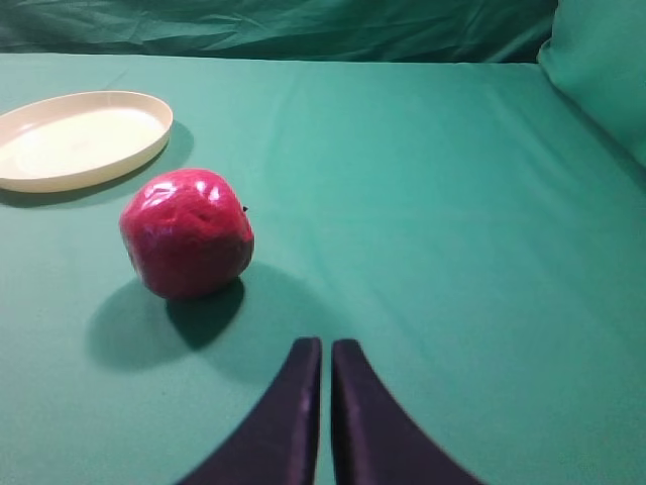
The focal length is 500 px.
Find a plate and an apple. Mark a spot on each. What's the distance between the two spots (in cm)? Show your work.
Plate: pixel (77, 140), depth: about 47.5 cm
Apple: pixel (187, 234), depth: about 27.0 cm
Offset in the image plane: about 18.2 cm
Depth offset = 47.5 - 27.0 = 20.5 cm
Total distance = sqrt(offset in the image plane^2 + depth offset^2) = sqrt(18.2^2 + 20.5^2) = 27.4 cm
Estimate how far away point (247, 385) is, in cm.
26.5
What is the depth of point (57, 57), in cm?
67.3
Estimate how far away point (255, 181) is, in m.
0.425
